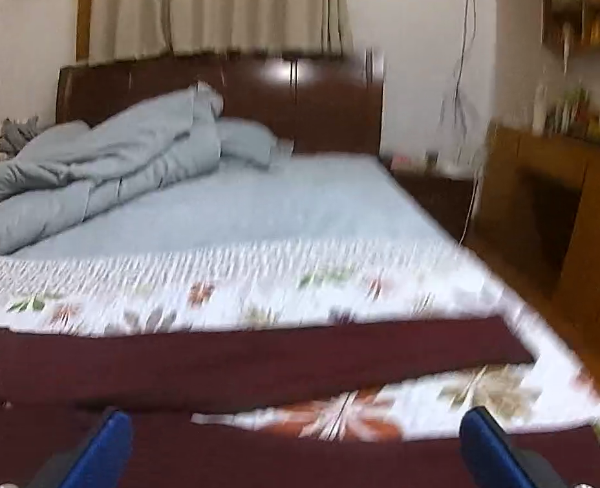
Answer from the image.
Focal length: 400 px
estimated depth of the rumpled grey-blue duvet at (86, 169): 3.9 feet
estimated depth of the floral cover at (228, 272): 2.5 feet
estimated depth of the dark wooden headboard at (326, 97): 6.5 feet
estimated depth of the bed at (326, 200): 4.1 feet
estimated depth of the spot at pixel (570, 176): 4.8 feet
